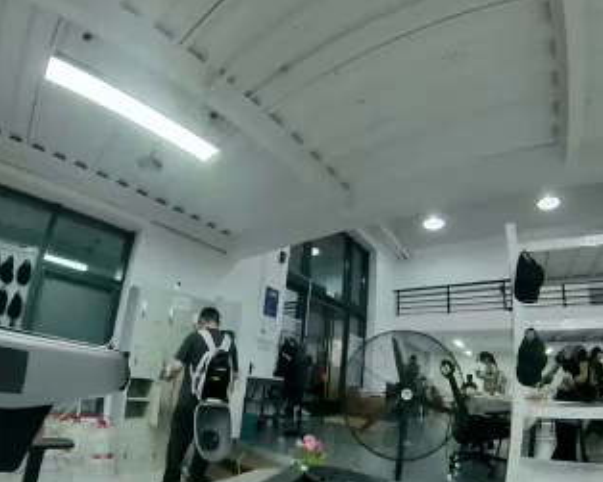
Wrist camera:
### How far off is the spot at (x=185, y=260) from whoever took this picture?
350.4 centimetres.

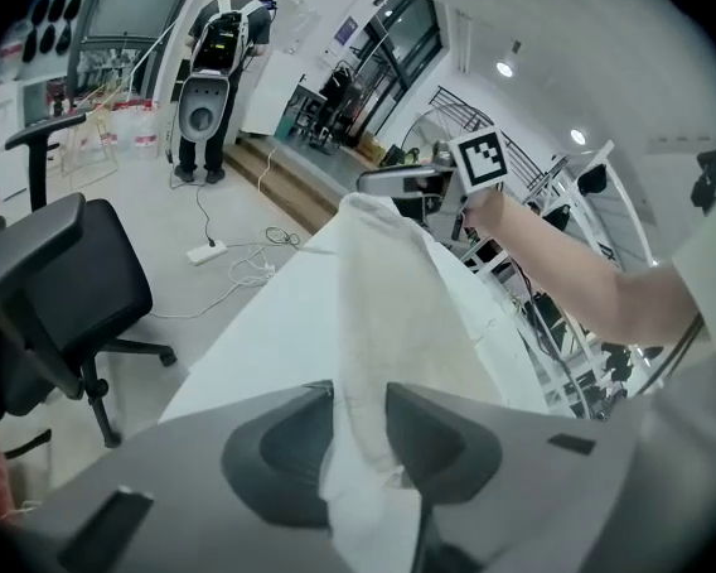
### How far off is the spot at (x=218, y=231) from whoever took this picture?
104.2 centimetres.

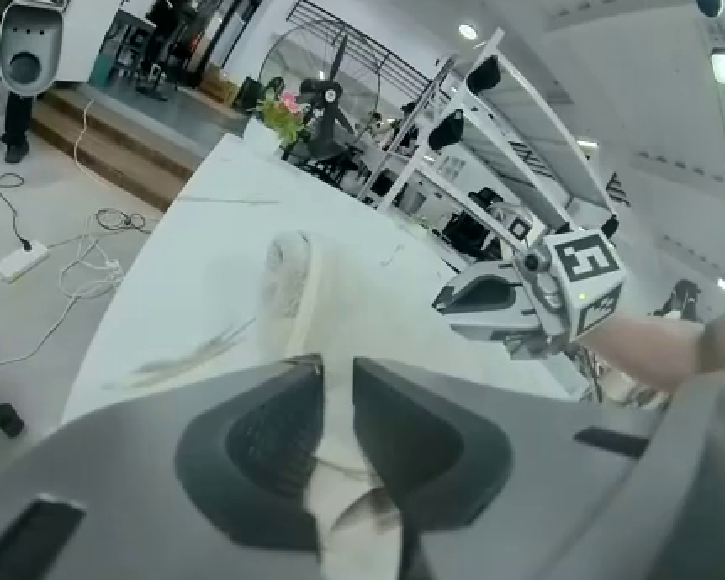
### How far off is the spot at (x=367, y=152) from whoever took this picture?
244.2 centimetres.

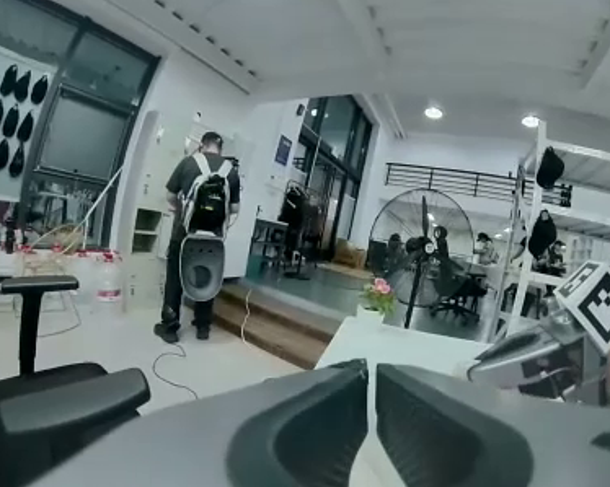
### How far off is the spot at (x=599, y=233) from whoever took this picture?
103.2 centimetres.

